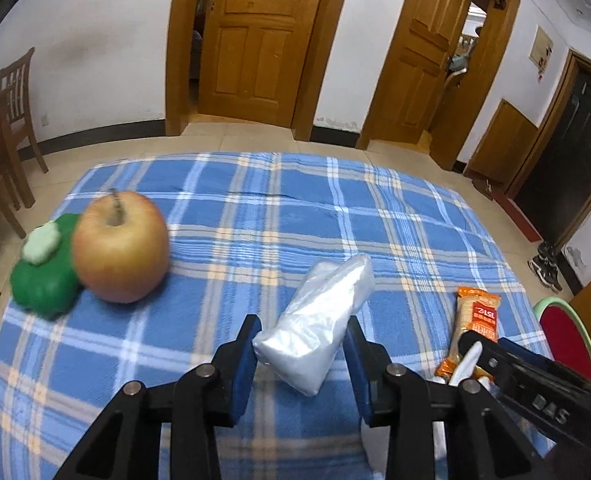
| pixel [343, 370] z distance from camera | 13.8 cm. |
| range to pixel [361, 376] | 7.2 cm. |
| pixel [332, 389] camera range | 12.9 cm. |
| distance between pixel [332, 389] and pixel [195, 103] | 228.0 cm. |
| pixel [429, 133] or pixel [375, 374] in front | Pixel [375, 374]. |
